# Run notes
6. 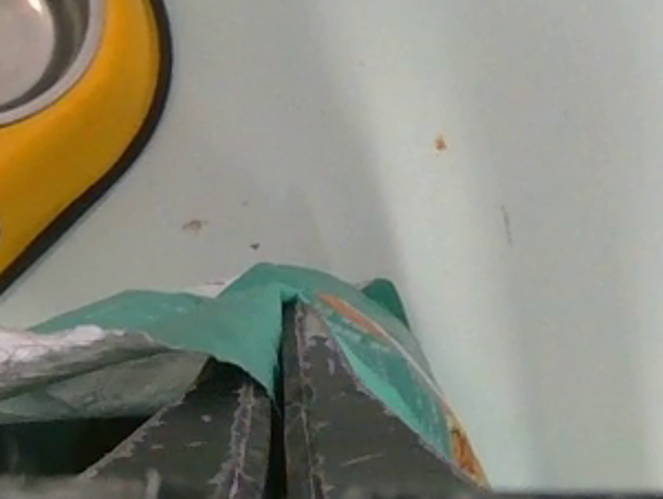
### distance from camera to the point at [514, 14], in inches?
around 23.1 inches

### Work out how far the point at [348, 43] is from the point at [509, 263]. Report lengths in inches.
around 6.2 inches

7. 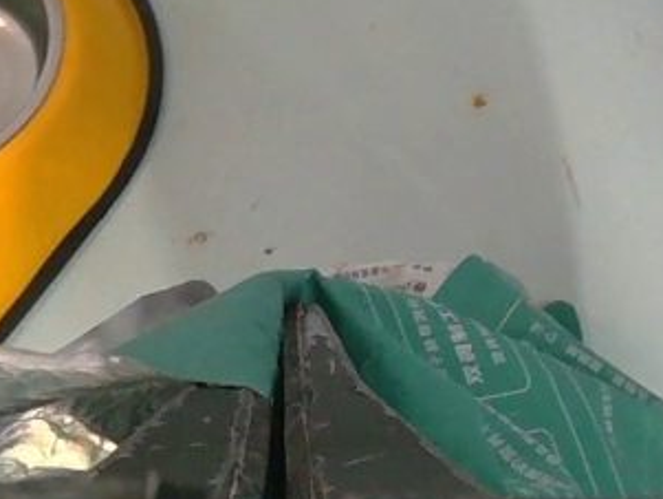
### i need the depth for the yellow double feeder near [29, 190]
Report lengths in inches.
around 17.0 inches

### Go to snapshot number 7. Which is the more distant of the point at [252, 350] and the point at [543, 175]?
the point at [543, 175]

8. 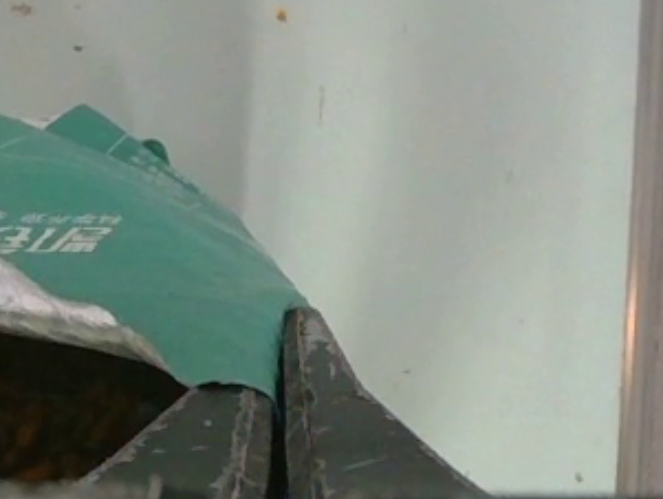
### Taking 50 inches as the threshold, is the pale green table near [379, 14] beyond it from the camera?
no

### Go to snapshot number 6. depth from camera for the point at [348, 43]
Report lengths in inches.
around 21.7 inches

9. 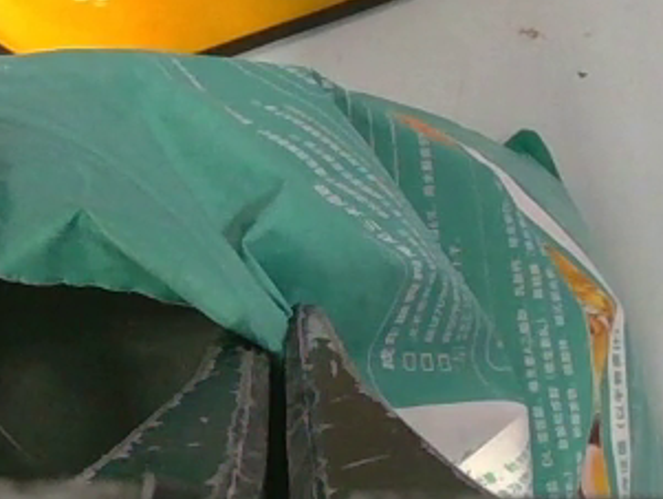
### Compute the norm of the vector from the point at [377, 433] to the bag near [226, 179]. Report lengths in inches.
around 2.7 inches

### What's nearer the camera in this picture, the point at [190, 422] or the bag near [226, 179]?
the point at [190, 422]

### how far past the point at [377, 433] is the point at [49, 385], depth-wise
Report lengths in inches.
around 4.5 inches

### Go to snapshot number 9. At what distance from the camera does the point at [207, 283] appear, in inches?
around 5.1 inches

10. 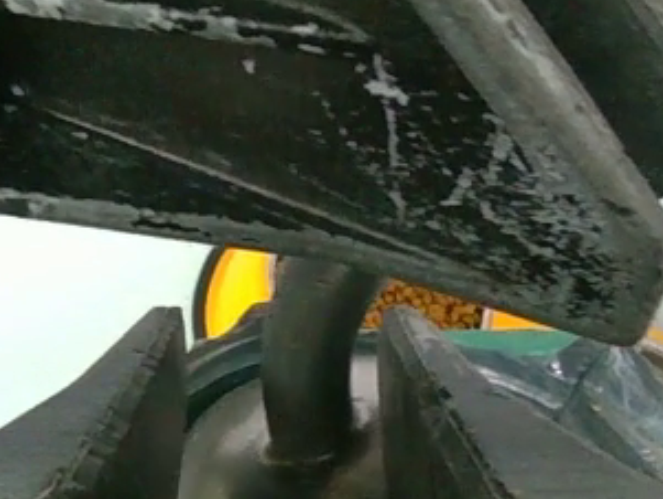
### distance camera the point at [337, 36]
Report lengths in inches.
around 3.4 inches

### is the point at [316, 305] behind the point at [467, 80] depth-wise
yes

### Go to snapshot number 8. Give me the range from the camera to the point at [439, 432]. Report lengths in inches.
around 22.9 inches

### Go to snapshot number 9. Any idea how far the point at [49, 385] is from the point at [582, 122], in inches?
around 14.0 inches

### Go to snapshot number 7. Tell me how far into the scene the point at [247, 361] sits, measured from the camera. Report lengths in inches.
around 4.6 inches

